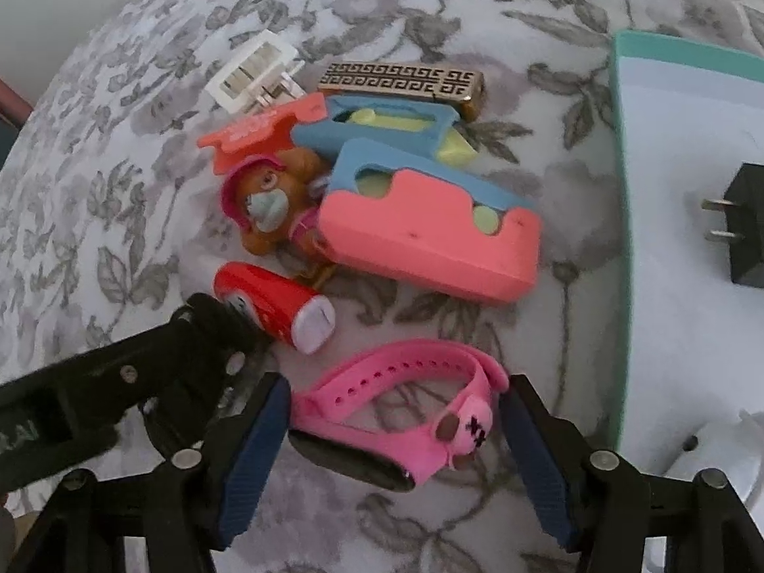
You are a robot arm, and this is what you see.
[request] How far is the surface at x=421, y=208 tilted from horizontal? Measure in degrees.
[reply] 32 deg
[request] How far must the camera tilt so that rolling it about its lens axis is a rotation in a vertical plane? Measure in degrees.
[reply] 65 deg
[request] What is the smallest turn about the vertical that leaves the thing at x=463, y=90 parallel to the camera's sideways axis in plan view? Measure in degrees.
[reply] 25 deg
